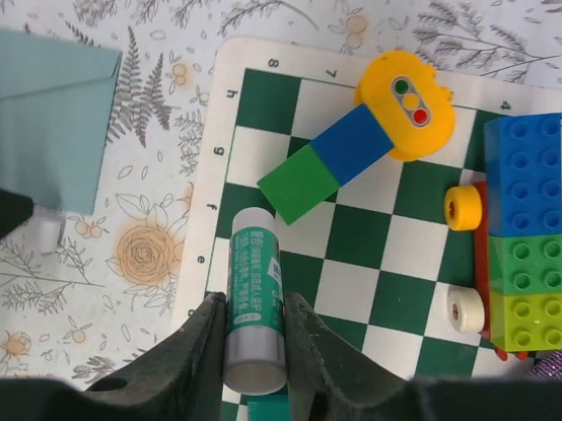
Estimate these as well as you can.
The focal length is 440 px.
Would you mind estimating how wide the green label is? No need to be exact.
=> 2 cm
Tell me how far into the scene the green label sits, measured from the camera. No need to be exact.
=> 15 cm
Estimate depth: the glue stick. No need to be exact.
=> 12 cm
